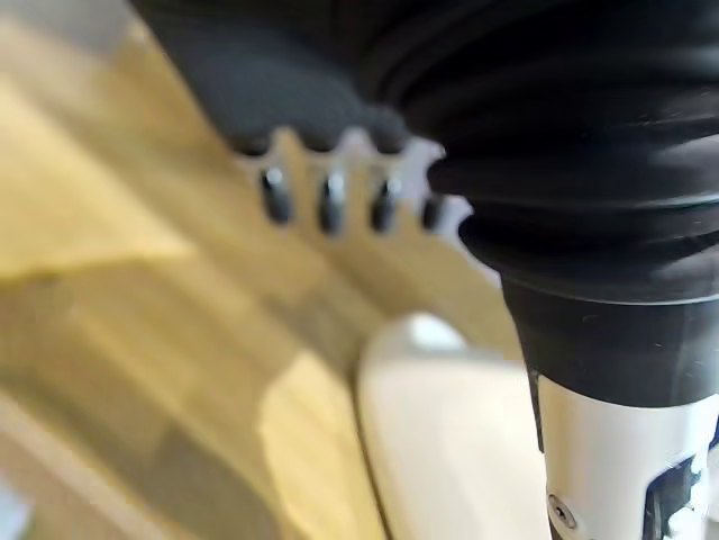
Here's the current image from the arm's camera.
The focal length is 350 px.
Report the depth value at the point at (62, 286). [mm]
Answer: 152 millimetres
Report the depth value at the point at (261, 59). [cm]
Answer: 7.3 centimetres
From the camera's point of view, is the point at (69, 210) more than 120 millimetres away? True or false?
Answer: true
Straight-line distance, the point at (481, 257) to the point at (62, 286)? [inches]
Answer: 6.8 inches
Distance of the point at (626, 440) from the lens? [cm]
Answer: 8.3 centimetres
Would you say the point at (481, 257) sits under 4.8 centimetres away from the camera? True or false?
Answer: false
